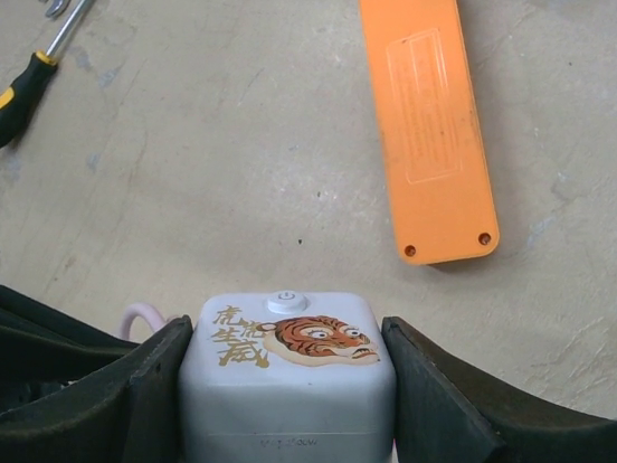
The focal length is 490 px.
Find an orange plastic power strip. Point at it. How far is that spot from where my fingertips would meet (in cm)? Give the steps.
Where the fingertips would meet: at (288, 325), depth ≈ 14.8 cm
Orange plastic power strip: at (429, 126), depth ≈ 24.4 cm
Ahead = object depth - fingertip depth = 24.4 - 14.8 = 9.6 cm
Right of the fingertips ≈ 7.0 cm
Down from the fingertips ≈ -8.3 cm
Distance = sqrt(ahead^2 + right^2 + down^2) = sqrt(9.6^2 + 7.0^2 + (-8.3)^2) = 14.5 cm
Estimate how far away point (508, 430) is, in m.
0.066
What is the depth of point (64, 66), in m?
0.424
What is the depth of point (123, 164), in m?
0.384
